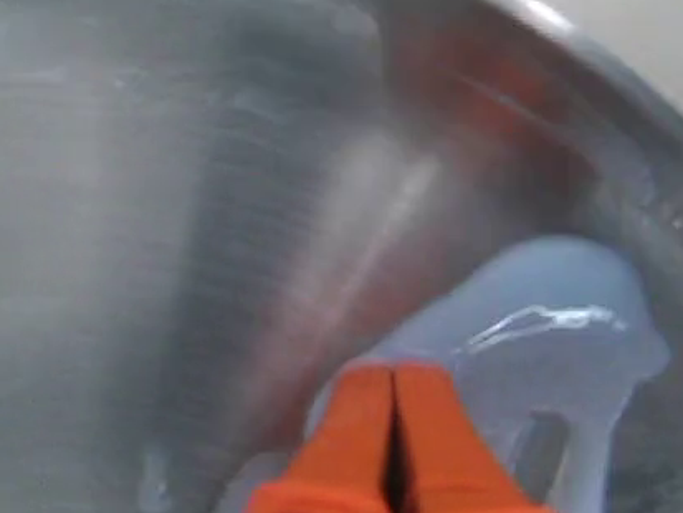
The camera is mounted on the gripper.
> Report the depth value at the smudged plate at pixel [65, 270]. In cm, please. Just the number.
11.7
> distance camera the surface at [405, 492]
In cm, please. Just the number.
9.5
> In this photo, does the surface at [306, 4] lie less than 20 centimetres from the point the shot was taken from?
Yep
> How far back from the lens is the surface at [283, 340], in cm? Just the number.
12.2
